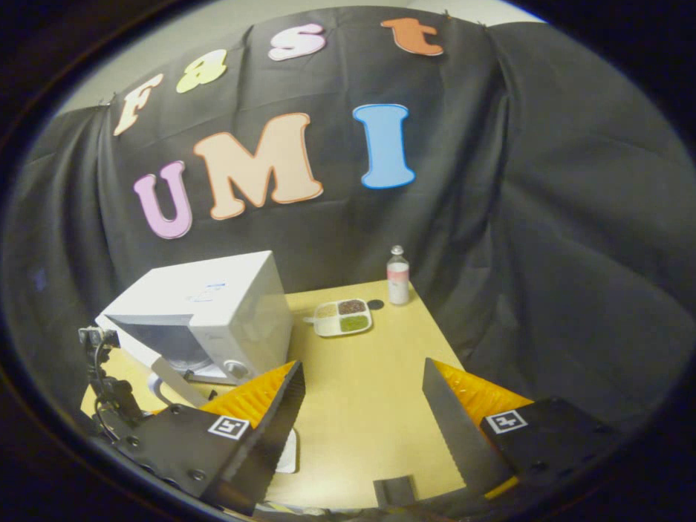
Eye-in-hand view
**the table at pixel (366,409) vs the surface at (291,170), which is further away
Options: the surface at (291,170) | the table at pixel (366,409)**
the surface at (291,170)

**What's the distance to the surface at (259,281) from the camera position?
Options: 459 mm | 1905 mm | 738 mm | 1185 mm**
459 mm

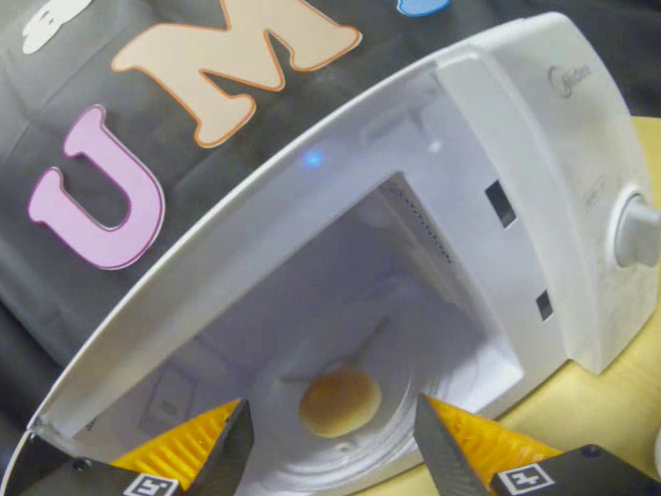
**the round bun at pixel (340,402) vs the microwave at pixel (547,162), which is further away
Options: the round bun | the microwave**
the round bun

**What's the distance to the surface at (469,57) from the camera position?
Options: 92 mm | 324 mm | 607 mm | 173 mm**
92 mm

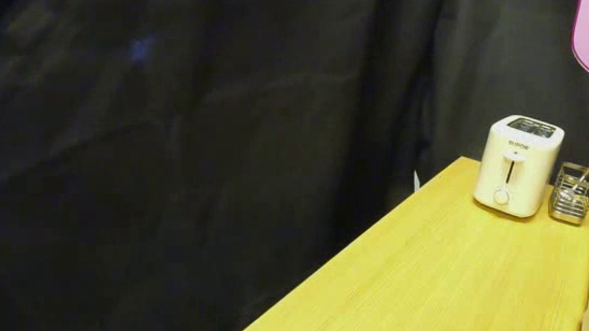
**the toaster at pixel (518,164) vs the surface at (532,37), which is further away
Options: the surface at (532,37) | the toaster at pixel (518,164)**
the surface at (532,37)

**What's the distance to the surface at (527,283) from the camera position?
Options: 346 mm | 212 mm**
346 mm

